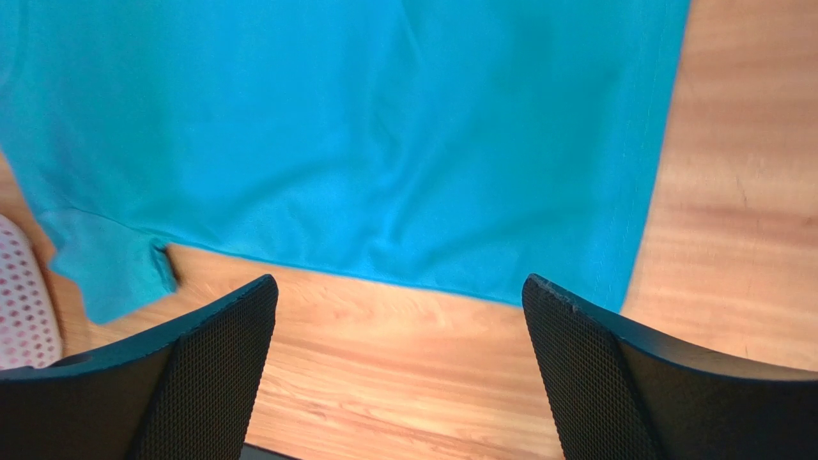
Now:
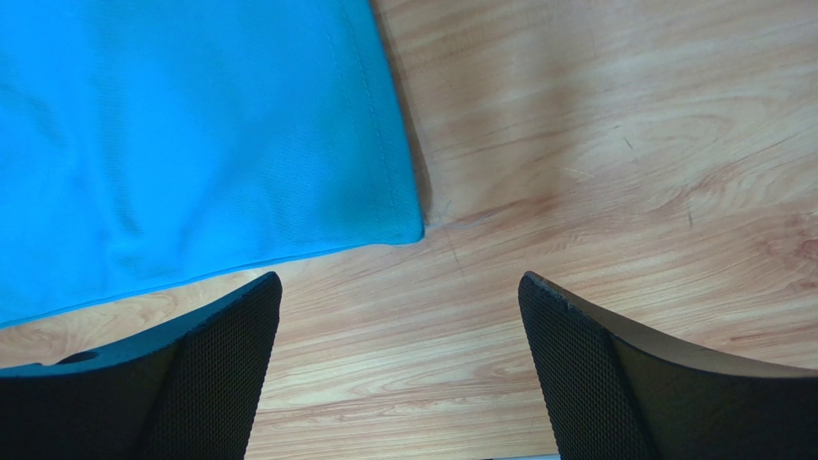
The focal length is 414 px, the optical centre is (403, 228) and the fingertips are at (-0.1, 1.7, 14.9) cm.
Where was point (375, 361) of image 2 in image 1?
[491, 416]
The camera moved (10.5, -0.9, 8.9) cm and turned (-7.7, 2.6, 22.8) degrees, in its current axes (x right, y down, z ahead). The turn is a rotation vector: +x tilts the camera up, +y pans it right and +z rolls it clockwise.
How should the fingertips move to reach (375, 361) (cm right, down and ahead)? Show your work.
In image 1: (491, 416)
Lens distortion: small
With the camera's turn undone = (491, 416) rotated by (7.7, -2.6, -22.8) degrees = (520, 310)
Shift in x = 520 - 375 = 145 px
Pixels from centre = 520 - 403 = 117 px
Depth = (focal length · move right - pixels from centre · move ahead) / shift = (414 · 10.5 - 117 · 8.9) / 145 = (4347 - 1041.3) / 145 = 3305.7 / 145 = 22.8 cm
Right of the camera = (x - centre x) · depth / focal length = (375 - 403) · 22.8 / 414 = -1.5 cm
Down from the camera = (y - centre y) · depth / focal length = (361 - 228) · 22.8 / 414 = 7.3 cm
Offset = (right, down, depth) - fingertips = (-1.5, 7.3, 22.8) - (-0.1, 1.7, 14.9) = (-1.4, 5.6, 7.9) cm
Would closing now pinch that exact spot? no
